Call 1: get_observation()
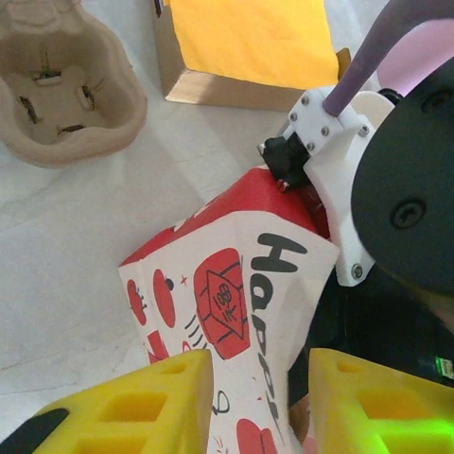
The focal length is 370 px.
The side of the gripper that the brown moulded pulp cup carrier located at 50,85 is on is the left.
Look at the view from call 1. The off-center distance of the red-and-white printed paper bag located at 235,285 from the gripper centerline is 1.0 centimetres left.
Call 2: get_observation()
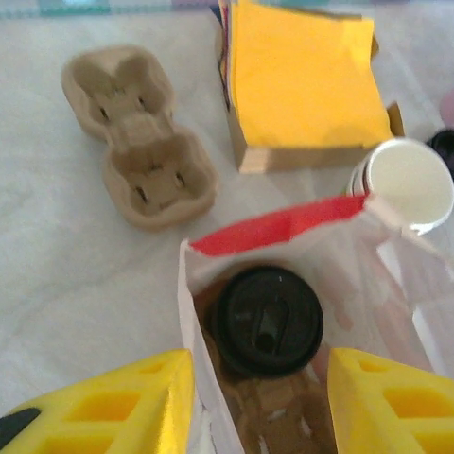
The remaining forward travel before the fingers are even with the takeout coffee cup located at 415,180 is 25.4 centimetres.
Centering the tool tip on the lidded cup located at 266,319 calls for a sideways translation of 0.6 centimetres right.
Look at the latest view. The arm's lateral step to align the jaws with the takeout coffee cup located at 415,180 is 14.4 centimetres right.
